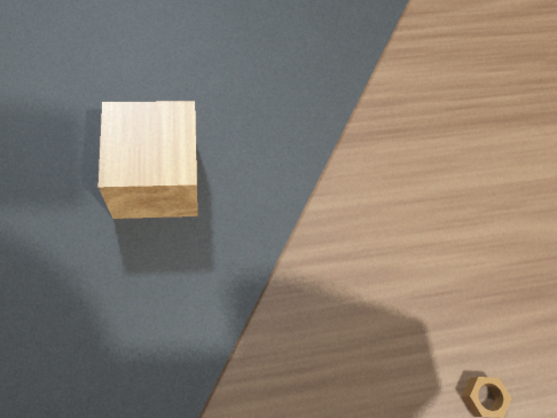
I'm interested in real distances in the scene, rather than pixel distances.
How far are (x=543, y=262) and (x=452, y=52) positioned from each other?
0.076 meters

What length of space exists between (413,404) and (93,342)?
8.4 cm

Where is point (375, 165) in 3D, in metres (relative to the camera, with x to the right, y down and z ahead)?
(0.030, -0.013, 0.169)

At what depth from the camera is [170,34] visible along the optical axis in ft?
0.570

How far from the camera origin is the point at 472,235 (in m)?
0.165

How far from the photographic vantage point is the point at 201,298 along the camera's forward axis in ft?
0.481

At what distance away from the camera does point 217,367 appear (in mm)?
141

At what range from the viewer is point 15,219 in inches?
5.79

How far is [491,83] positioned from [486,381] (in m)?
0.098

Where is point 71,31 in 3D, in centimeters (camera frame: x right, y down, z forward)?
(-6.6, -5.7, 17.0)

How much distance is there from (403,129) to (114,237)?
9.5 centimetres

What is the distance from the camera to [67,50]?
0.548 feet

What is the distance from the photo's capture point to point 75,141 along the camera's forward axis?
157mm

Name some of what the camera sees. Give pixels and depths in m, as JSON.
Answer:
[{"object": "block", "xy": [148, 159], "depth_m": 0.133}, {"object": "nut", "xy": [497, 394], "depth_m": 0.147}]

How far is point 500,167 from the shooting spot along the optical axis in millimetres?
174
